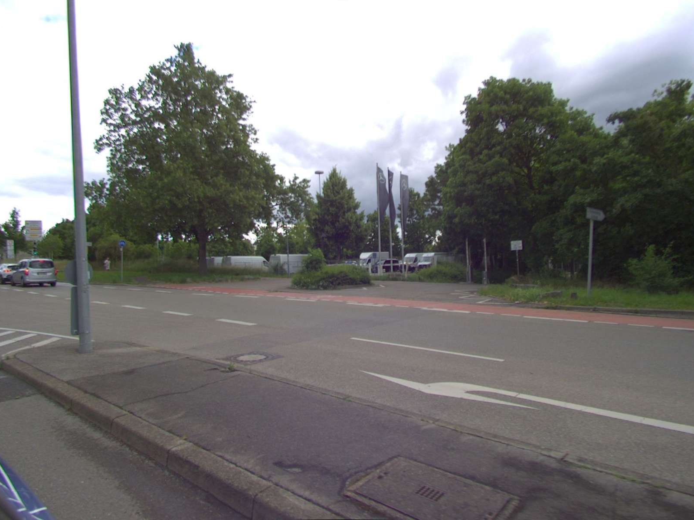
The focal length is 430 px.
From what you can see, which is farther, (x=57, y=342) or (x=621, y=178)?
(x=621, y=178)

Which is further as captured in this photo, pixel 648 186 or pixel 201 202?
pixel 201 202

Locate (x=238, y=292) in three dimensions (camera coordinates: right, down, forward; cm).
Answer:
(-585, 169, 2336)

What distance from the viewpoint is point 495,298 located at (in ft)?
54.9

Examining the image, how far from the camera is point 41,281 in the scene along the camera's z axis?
27.7 metres

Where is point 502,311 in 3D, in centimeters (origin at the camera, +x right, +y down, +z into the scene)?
(461, 150, 1287)

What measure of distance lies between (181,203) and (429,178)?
26.2 m

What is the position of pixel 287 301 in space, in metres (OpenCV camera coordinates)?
(-2.34, 1.60, 17.09)

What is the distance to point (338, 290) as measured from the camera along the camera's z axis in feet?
74.4

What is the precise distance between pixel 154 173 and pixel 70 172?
27257 mm

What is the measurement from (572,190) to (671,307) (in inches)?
443

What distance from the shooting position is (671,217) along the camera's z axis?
18361mm

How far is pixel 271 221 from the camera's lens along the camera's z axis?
37.9 meters

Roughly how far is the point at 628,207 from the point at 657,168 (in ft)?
14.5

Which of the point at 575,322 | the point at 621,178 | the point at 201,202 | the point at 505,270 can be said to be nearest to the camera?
the point at 575,322

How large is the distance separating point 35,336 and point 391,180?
88.7 feet

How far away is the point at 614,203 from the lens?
19238 mm

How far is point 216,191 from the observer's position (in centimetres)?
2992

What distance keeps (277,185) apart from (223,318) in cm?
2333

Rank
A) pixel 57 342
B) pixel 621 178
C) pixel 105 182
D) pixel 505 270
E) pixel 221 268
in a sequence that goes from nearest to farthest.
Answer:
pixel 57 342, pixel 621 178, pixel 105 182, pixel 221 268, pixel 505 270

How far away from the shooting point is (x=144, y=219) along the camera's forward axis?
1125 inches

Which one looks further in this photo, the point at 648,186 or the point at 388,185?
the point at 388,185

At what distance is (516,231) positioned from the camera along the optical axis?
2659 cm
